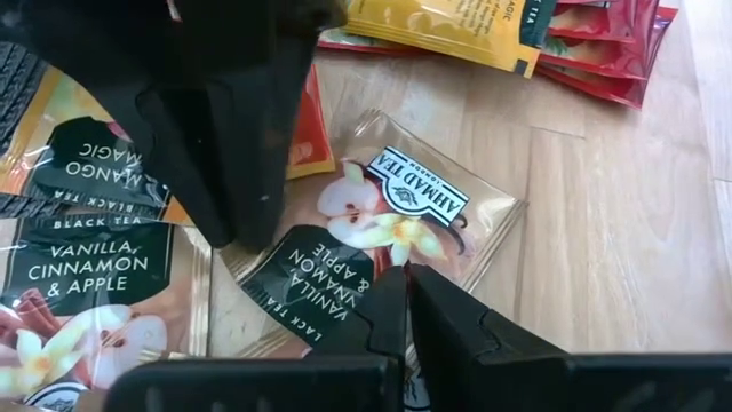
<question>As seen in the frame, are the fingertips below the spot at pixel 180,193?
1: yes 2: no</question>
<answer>1</answer>
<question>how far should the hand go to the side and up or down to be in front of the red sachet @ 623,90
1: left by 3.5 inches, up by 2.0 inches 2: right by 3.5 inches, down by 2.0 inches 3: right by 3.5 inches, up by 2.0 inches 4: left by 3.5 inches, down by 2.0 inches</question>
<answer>3</answer>
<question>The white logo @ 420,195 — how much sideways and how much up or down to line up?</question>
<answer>right by 0.4 inches, up by 0.5 inches</answer>
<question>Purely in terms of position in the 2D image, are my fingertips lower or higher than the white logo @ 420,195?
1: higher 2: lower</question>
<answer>2</answer>
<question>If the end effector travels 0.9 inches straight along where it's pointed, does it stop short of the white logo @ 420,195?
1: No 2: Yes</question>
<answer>2</answer>
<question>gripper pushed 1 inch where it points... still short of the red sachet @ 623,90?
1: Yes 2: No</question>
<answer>1</answer>
